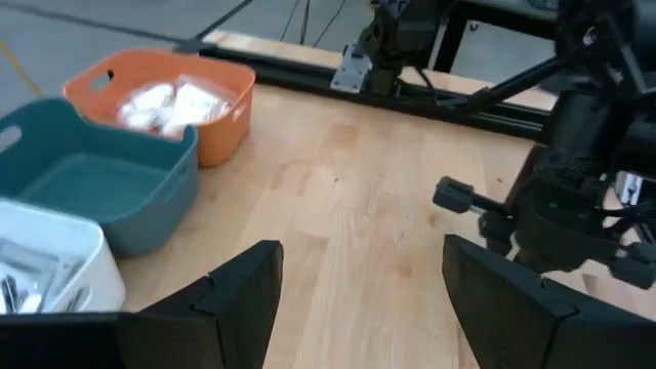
What's the depth to point [391, 336]? Answer: about 296 mm
Give me the range from the camera to point [392, 151]. Answer: about 479 mm
What is the distance between the camera and point [264, 343]? Answer: about 87 mm
